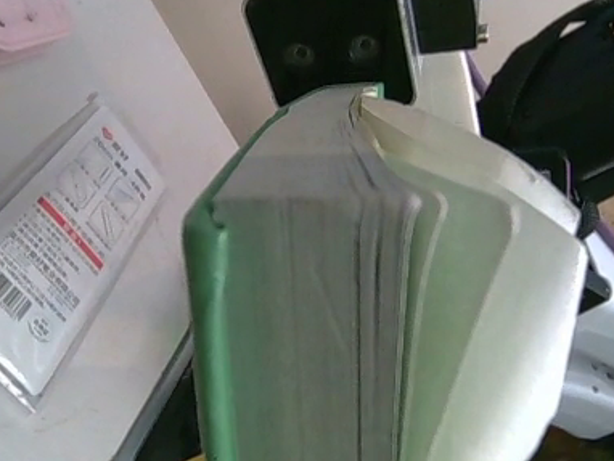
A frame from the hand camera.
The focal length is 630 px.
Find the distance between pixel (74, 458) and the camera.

About 320 millimeters

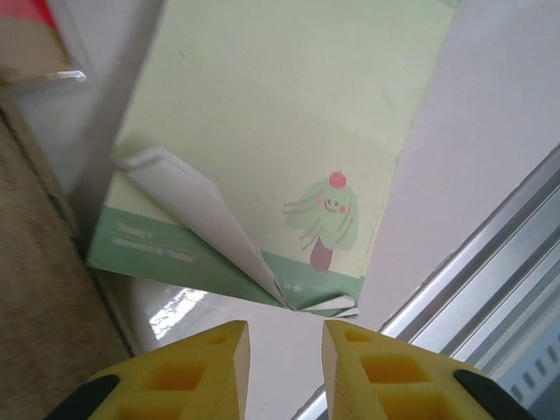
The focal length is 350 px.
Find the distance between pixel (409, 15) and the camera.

About 120 millimeters

